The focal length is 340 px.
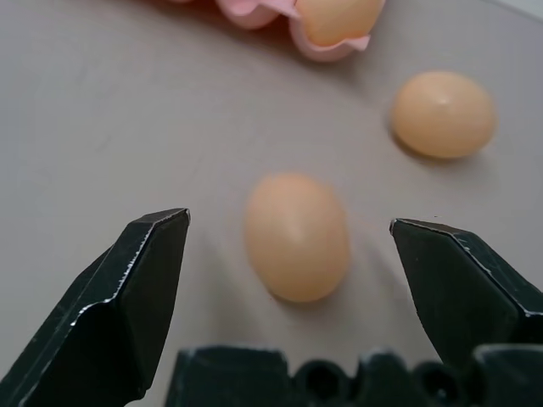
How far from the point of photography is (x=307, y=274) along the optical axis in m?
0.115

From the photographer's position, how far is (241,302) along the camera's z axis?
126mm

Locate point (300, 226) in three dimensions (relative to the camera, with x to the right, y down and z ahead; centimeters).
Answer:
(1.1, 0.8, 11.4)

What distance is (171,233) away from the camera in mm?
83

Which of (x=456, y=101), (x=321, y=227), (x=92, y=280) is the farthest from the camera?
(x=456, y=101)

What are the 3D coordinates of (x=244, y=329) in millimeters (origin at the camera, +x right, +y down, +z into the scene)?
(-8, 46, 121)

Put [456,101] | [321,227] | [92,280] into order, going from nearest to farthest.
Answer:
[92,280] → [321,227] → [456,101]

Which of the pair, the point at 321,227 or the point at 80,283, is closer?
the point at 80,283

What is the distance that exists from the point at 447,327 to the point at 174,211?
0.075 metres

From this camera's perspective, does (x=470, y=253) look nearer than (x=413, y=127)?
Yes

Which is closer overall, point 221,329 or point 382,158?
point 221,329

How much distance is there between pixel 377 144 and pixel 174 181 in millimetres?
104

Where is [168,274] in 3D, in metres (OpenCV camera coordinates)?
(-0.024, 0.017, 0.080)

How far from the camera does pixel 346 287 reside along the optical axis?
13.1 centimetres

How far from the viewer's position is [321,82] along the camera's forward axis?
0.191 metres

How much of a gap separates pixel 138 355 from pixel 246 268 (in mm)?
72

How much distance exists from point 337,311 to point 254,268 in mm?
35

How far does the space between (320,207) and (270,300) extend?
0.041 m

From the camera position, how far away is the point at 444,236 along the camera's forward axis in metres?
0.076

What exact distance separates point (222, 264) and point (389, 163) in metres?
0.098

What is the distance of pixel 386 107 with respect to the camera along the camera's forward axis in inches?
7.35

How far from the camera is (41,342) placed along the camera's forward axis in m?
0.052

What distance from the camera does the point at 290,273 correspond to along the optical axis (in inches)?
4.55
